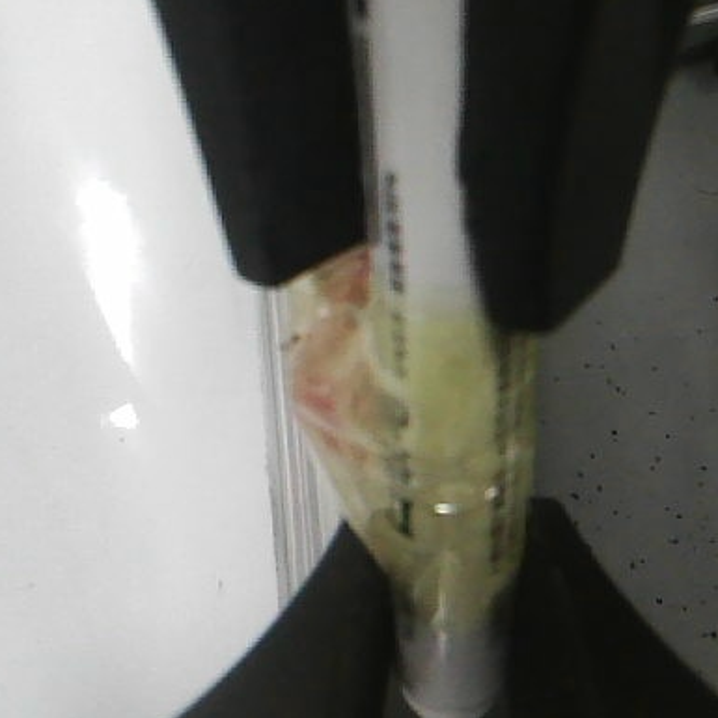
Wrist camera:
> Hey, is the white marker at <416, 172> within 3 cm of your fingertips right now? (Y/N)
N
